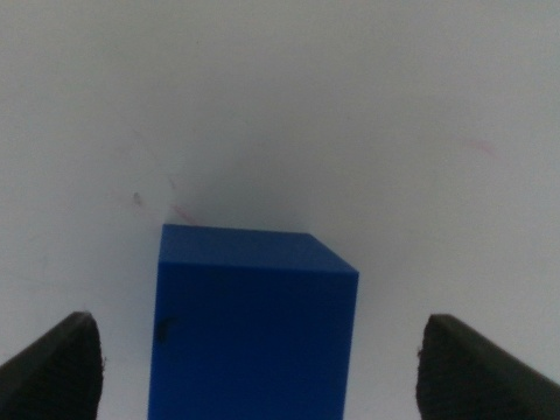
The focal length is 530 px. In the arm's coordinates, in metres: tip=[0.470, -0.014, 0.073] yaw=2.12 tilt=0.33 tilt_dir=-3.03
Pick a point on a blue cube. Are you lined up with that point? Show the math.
Blue cube: pixel (251, 321)
Going straight down, the gripper lands at: (251, 344)
Gap right in the picture: about 0.000 m
Gap up in the picture: about 0.006 m
Picture right, in the arm's axes = (cos(yaw), sin(yaw)) = (cos(2.12), sin(2.12)) = (-0.522, 0.853)
Picture up, in the arm's axes = (-sin(yaw), cos(yaw)) = (-0.853, -0.522)
Move = gap right * picture right + gap up * picture up = 0.000 * (-0.522, 0.853) + 0.006 * (-0.853, -0.522) = (-0.005, -0.003) m
New position = tip + move = (0.470, -0.014) + (-0.005, -0.003) = (0.465, -0.017) m
Length of the move = sqrt((-0.005)^2 + (-0.003)^2) = 0.006 m
Lined up (within 0.02 m)? 0.006 < 0.02, so yes
